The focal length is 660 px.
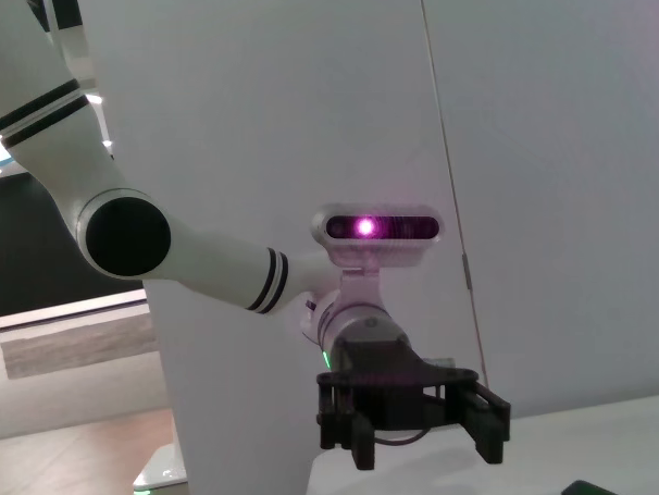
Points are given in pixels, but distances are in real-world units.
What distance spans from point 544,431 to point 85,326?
404.0cm

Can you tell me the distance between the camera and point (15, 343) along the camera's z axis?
4430 mm

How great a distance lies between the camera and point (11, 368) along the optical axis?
430.4 cm

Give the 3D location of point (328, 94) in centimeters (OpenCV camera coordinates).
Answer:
(-0.1, -18.1, 77.7)

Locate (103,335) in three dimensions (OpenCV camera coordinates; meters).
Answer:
(-1.431, 0.560, 4.229)

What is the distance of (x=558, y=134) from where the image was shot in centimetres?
77.3

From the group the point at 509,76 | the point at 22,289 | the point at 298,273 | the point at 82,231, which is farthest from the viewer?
the point at 22,289

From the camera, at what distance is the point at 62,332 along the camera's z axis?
4.362 meters

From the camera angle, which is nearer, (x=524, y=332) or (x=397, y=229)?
(x=397, y=229)

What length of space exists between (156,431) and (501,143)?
3.054 meters

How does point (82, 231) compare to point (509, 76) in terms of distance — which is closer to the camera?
point (82, 231)

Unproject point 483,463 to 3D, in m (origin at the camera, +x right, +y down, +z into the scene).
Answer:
(0.158, 0.223, 0.678)

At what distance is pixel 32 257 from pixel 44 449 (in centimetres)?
126.1

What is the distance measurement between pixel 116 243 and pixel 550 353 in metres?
0.555

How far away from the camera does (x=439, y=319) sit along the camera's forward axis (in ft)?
2.641

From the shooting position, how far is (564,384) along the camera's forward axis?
81.0 cm

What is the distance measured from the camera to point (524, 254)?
0.792 meters

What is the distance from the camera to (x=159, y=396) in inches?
147.66

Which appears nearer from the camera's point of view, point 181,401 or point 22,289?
point 181,401

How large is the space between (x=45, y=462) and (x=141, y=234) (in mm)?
3355

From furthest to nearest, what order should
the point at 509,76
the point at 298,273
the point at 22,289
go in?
the point at 22,289
the point at 509,76
the point at 298,273

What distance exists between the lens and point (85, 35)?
0.779m

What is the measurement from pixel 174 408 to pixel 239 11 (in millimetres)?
487
